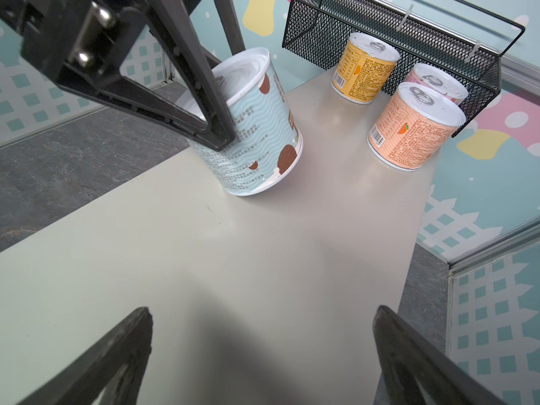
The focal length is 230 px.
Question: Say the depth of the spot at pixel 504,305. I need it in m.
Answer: 0.537 m, roughly.

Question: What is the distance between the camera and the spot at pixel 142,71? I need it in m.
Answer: I'd say 0.814 m.

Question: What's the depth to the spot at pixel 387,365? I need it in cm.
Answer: About 8.9 cm.

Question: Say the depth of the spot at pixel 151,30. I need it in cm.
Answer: Depth: 8.3 cm.

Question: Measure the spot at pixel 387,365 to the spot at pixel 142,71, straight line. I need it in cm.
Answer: They're about 103.1 cm apart.

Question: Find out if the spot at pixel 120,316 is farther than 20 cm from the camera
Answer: no

